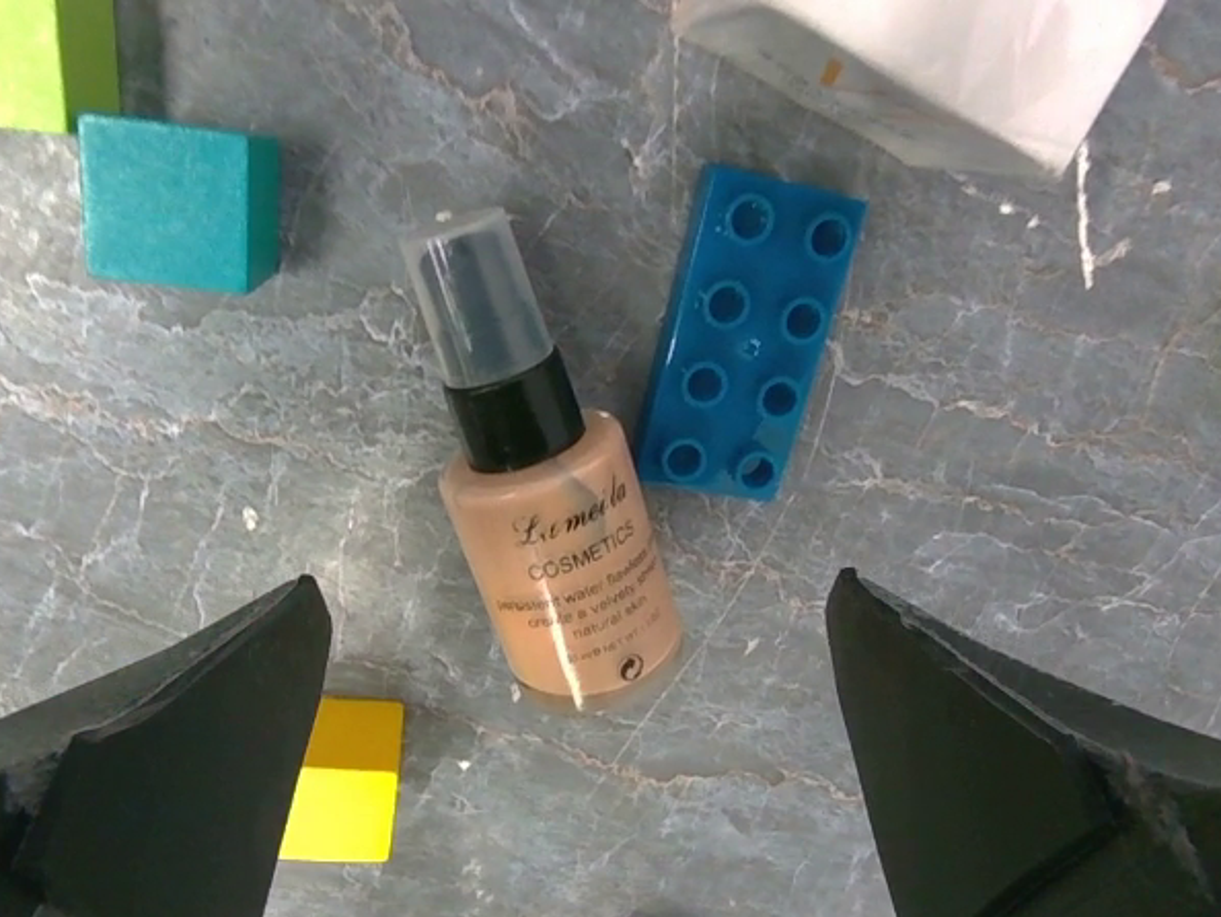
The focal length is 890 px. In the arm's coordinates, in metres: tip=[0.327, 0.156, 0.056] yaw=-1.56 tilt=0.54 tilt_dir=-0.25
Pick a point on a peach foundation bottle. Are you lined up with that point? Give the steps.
Peach foundation bottle: pixel (537, 484)
Going straight down, the gripper lands at: (567, 567)
Error right in the image ≈ -0.005 m
Error up in the image ≈ 0.015 m
Image right, in the arm's axes = (cos(yaw), sin(yaw)) = (cos(-1.56), sin(-1.56)) = (0.011, -1.000)
Image up, in the arm's axes = (-sin(yaw), cos(yaw)) = (1.000, 0.011)
Move = error right · image right + error up · image up = -0.005 · (0.011, -1.000) + 0.015 · (1.000, 0.011) = (0.015, 0.005) m
Goal = tip + move = (0.327, 0.156) + (0.015, 0.005) = (0.342, 0.161) m
Length of the move = √(0.015² + 0.005²) = 0.016 m
Lined up (within 0.02 m)? 0.016 < 0.02, so yes
